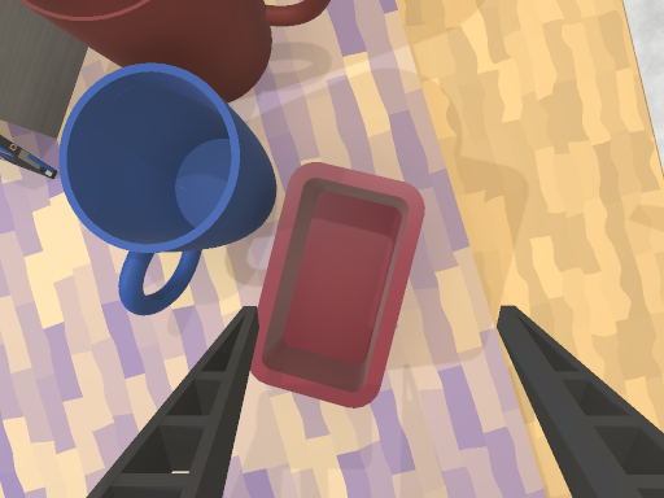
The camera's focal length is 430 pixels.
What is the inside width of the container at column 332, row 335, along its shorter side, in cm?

approximately 5.0 centimetres

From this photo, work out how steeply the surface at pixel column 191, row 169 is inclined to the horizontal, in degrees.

approximately 0°

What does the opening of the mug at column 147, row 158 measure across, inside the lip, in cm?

approximately 6.8 centimetres

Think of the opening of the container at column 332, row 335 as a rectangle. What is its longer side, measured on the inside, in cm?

approximately 9.3 centimetres

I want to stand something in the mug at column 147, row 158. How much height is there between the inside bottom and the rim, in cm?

approximately 8.5 centimetres

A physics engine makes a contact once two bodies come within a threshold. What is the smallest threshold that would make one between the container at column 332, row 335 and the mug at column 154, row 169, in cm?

approximately 1.2 centimetres

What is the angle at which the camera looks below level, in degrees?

approximately 84°

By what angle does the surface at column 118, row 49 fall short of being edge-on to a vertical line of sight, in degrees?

approximately 2°

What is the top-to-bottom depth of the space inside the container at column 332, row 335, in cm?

approximately 4.9 centimetres

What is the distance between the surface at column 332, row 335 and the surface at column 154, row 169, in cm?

approximately 13.6 centimetres

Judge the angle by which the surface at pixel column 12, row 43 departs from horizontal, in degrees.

approximately 90°

